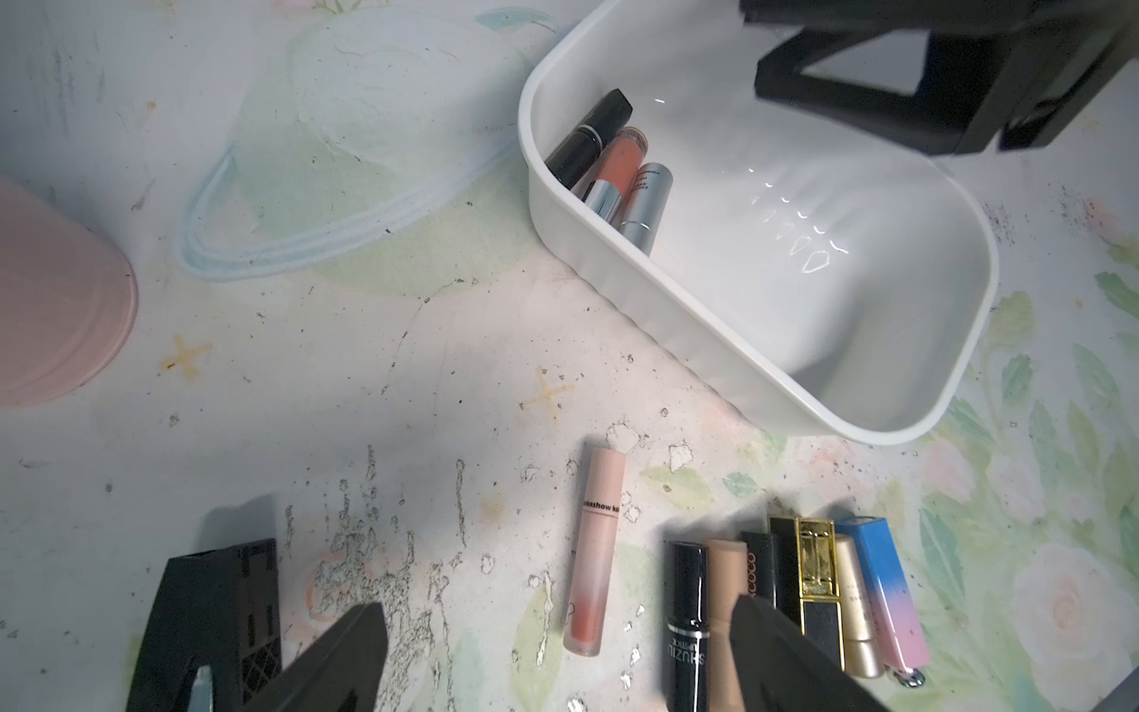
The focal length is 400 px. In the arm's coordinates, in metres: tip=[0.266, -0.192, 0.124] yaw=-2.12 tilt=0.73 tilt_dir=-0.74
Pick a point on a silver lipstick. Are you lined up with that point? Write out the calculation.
Silver lipstick: pixel (646, 199)
Spot straight below the gripper: (518, 541)
Offset right in the image: about 0.069 m
Offset up in the image: about 0.179 m
Image right, in the arm's axes = (cos(yaw), sin(yaw)) = (cos(-2.12), sin(-2.12)) = (-0.522, -0.853)
Image up, in the arm's axes = (-sin(yaw), cos(yaw)) = (0.853, -0.522)
Move = offset right * image right + offset up * image up = 0.069 * (-0.522, -0.853) + 0.179 * (0.853, -0.522) = (0.117, -0.152) m
Target = tip + move = (0.266, -0.192) + (0.117, -0.152) = (0.383, -0.344) m
Distance to move = sqrt(0.117^2 + (-0.152)^2) = 0.192 m
Lined up (within 0.02 m)? 0.192 >= 0.02, so no
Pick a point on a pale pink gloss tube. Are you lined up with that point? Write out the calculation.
Pale pink gloss tube: pixel (594, 555)
Spot straight below the gripper: (518, 541)
Offset right in the image: about 0.038 m
Offset up in the image: about -0.005 m
Image right, in the arm's axes = (cos(yaw), sin(yaw)) = (cos(-2.12), sin(-2.12)) = (-0.522, -0.853)
Image up, in the arm's axes = (-sin(yaw), cos(yaw)) = (0.853, -0.522)
Move = offset right * image right + offset up * image up = 0.038 * (-0.522, -0.853) + (-0.005) * (0.853, -0.522) = (-0.024, -0.030) m
Target = tip + move = (0.266, -0.192) + (-0.024, -0.030) = (0.242, -0.222) m
Distance to move = sqrt((-0.024)^2 + (-0.030)^2) = 0.038 m
Lined up (within 0.02 m)? 0.038 >= 0.02, so no
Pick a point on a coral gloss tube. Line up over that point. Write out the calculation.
Coral gloss tube: pixel (620, 167)
Spot straight below the gripper: (518, 541)
Offset right in the image: about 0.054 m
Offset up in the image: about 0.196 m
Image right, in the arm's axes = (cos(yaw), sin(yaw)) = (cos(-2.12), sin(-2.12)) = (-0.522, -0.853)
Image up, in the arm's axes = (-sin(yaw), cos(yaw)) = (0.853, -0.522)
Move = offset right * image right + offset up * image up = 0.054 * (-0.522, -0.853) + 0.196 * (0.853, -0.522) = (0.139, -0.148) m
Target = tip + move = (0.266, -0.192) + (0.139, -0.148) = (0.405, -0.340) m
Distance to move = sqrt(0.139^2 + (-0.148)^2) = 0.203 m
Already lined up (within 0.02 m)? 0.203 >= 0.02, so no
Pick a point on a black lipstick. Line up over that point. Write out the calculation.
Black lipstick: pixel (588, 139)
Spot straight below the gripper: (518, 541)
Offset right in the image: about 0.035 m
Offset up in the image: about 0.213 m
Image right, in the arm's axes = (cos(yaw), sin(yaw)) = (cos(-2.12), sin(-2.12)) = (-0.522, -0.853)
Image up, in the arm's axes = (-sin(yaw), cos(yaw)) = (0.853, -0.522)
Move = offset right * image right + offset up * image up = 0.035 * (-0.522, -0.853) + 0.213 * (0.853, -0.522) = (0.163, -0.141) m
Target = tip + move = (0.266, -0.192) + (0.163, -0.141) = (0.429, -0.333) m
Distance to move = sqrt(0.163^2 + (-0.141)^2) = 0.216 m
Already lined up (within 0.02 m)? 0.216 >= 0.02, so no
